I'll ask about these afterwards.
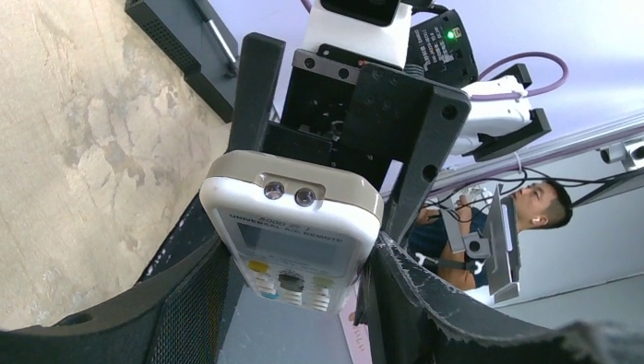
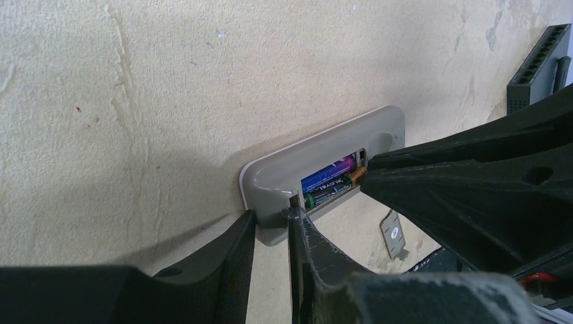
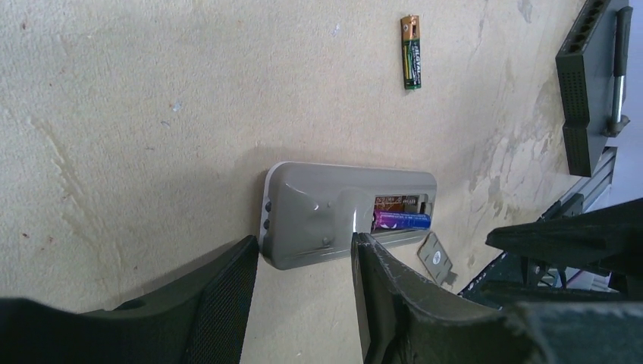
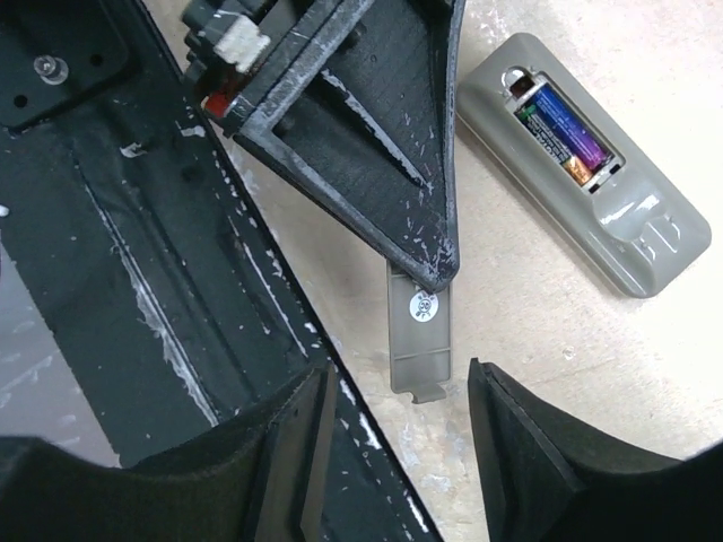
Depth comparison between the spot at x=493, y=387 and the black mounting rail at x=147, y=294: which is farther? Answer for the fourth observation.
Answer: The black mounting rail at x=147, y=294 is deeper.
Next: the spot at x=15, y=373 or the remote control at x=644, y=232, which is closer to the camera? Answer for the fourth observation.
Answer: The nearer one is the remote control at x=644, y=232.
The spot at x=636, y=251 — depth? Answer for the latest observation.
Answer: That's 20.4cm.
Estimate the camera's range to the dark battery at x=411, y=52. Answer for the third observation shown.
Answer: About 19.7cm from the camera.
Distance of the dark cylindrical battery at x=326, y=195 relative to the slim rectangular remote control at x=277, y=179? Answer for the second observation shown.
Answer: Best guess: 3.7cm.
